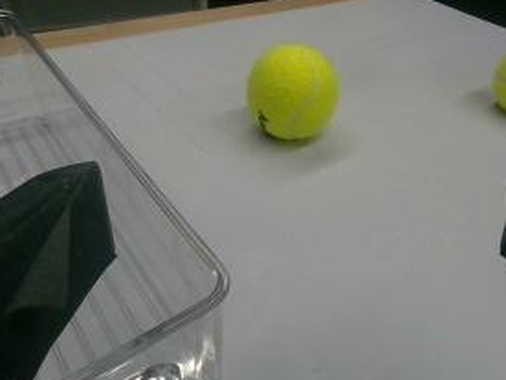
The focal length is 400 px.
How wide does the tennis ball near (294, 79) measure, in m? 0.062 metres
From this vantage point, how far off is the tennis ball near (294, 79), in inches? 10.3 inches
